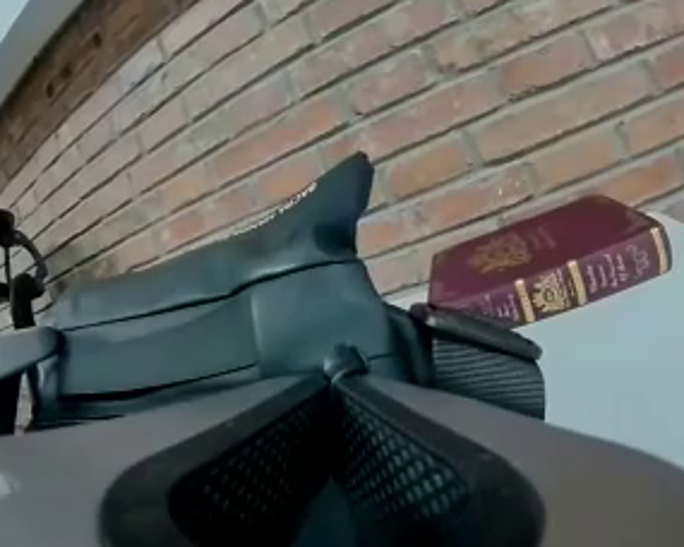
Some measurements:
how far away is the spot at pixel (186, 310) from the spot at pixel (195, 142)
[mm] Straight-line distance, the spot at pixel (195, 142) to the spot at pixel (186, 310): 436 mm.
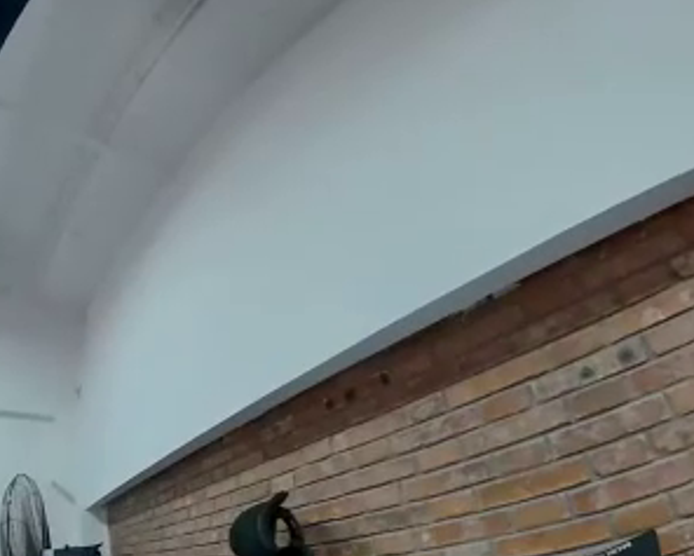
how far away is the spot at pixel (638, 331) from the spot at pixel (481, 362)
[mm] Straight-line distance, the spot at pixel (481, 362) to the spot at pixel (638, 331): 330 mm.
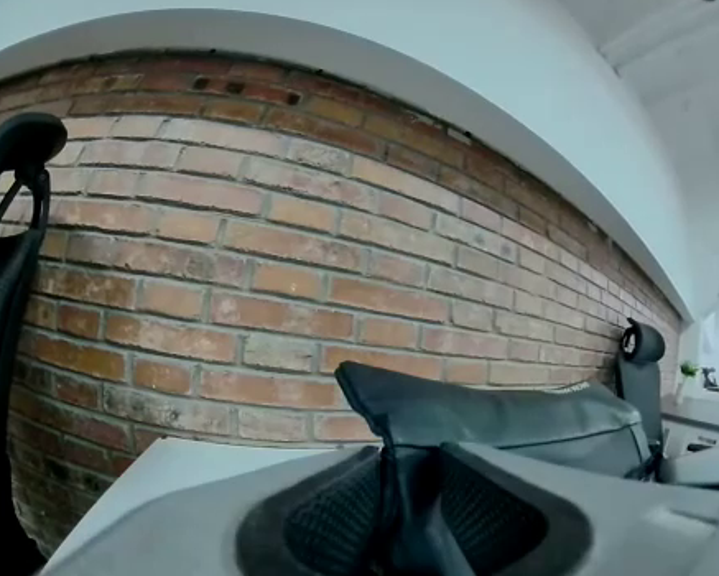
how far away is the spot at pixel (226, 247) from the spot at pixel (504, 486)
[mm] Straight-line distance, the spot at pixel (504, 486) to the spot at pixel (226, 247): 442 mm.
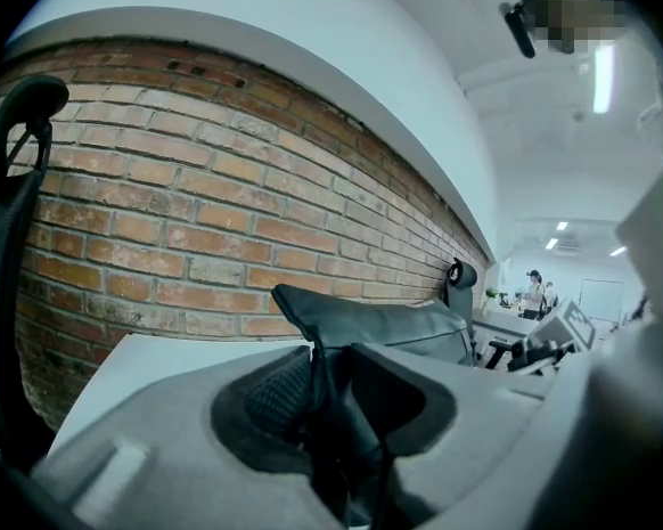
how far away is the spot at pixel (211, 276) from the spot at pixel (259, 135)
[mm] Straight-line distance, the spot at pixel (259, 135) to the spot at pixel (211, 276): 343 mm.
